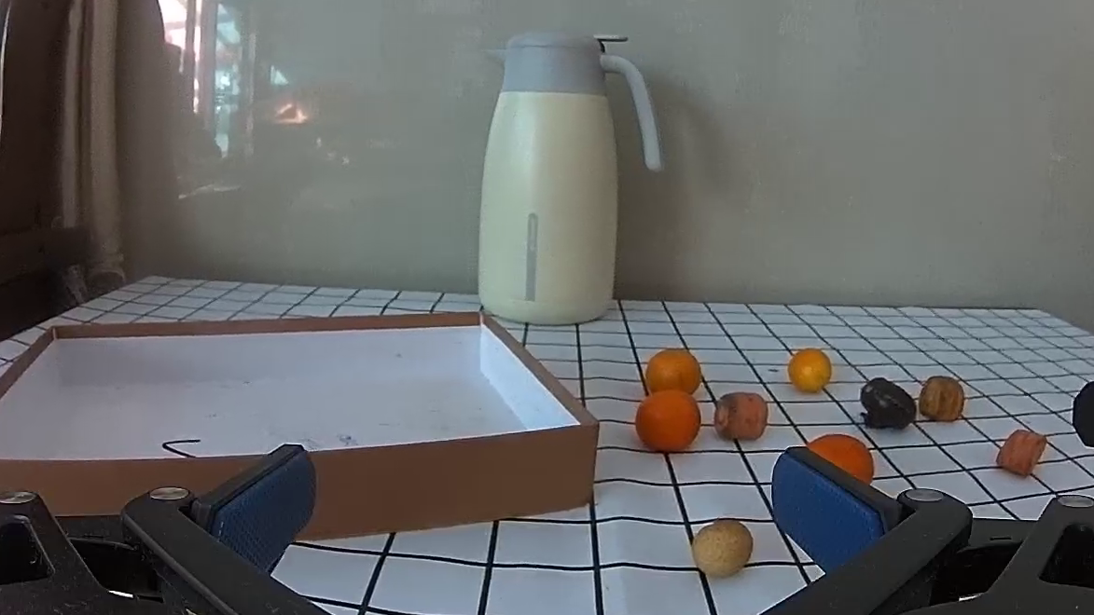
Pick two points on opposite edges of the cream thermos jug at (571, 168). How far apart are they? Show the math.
True span ≈ 27.1 cm
Edges: (559, 324), (583, 36)
Apparent span = √((583 − 559)² + (324 − 36)²) = 289 px
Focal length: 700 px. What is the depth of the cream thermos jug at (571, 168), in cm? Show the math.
Distance = focal length × true span ÷ apparent span = 700 × 27.1 ÷ 289 = 65.6 cm
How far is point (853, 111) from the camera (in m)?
0.748
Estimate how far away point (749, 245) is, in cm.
78.2
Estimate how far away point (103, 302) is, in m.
0.645
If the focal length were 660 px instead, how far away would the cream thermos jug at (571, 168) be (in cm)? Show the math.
Distance = focal length × true span ÷ apparent span = 660 × 27.1 ÷ 289 = 61.9 cm
